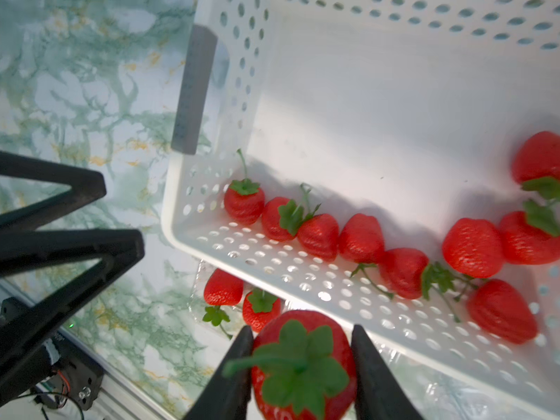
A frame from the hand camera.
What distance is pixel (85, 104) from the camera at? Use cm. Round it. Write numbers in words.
thirty centimetres

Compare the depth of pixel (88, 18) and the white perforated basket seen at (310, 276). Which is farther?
pixel (88, 18)

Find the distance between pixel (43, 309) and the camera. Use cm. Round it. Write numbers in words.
nine centimetres

